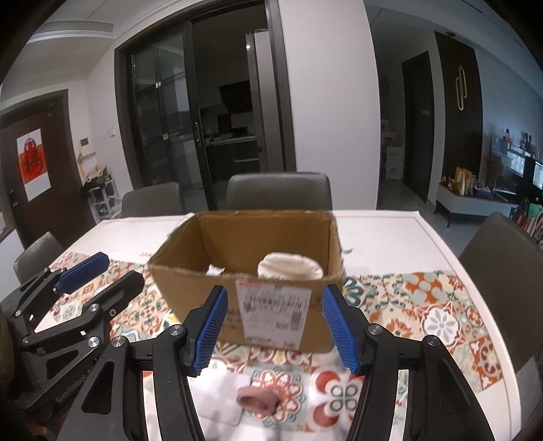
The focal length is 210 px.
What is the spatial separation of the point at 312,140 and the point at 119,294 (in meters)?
1.383

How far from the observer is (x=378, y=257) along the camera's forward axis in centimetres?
42.3

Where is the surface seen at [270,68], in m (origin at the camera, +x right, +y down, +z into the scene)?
(-0.025, -1.172, 1.146)

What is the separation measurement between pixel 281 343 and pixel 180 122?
178.2 cm

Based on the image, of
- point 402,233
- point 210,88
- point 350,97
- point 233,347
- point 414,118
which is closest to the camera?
point 233,347

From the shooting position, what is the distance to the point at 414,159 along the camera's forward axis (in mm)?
2504

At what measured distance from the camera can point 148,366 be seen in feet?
0.200

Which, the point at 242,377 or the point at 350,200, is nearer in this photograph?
the point at 242,377

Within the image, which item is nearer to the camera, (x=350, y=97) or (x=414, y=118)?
(x=350, y=97)

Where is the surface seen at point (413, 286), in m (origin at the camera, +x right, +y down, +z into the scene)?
(0.270, 0.102, 0.331)

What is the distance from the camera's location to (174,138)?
151.1 centimetres

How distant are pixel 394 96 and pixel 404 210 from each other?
6.823 ft

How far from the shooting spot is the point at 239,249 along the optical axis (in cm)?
36.3

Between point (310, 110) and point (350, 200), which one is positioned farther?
point (350, 200)

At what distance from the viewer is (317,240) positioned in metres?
0.323

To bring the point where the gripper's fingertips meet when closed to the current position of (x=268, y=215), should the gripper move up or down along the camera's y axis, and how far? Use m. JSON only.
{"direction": "up", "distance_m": 0.064}

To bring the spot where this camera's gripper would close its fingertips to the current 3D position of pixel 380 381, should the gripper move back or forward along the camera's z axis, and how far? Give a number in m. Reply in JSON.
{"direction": "back", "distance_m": 0.079}

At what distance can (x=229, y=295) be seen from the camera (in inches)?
8.36

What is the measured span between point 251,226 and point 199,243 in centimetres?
10.4

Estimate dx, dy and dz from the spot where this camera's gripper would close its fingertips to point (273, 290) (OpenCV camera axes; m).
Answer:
(-0.002, 0.017, 0.066)

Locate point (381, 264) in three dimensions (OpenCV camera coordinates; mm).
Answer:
(231, 65, 405)

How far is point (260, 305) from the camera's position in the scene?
0.212 m

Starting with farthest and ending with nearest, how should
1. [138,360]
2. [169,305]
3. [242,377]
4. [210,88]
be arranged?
1. [210,88]
2. [169,305]
3. [242,377]
4. [138,360]

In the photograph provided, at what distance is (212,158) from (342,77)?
282.1cm

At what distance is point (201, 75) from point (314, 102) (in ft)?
9.655

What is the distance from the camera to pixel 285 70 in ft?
3.429

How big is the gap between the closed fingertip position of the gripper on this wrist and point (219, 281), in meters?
0.093
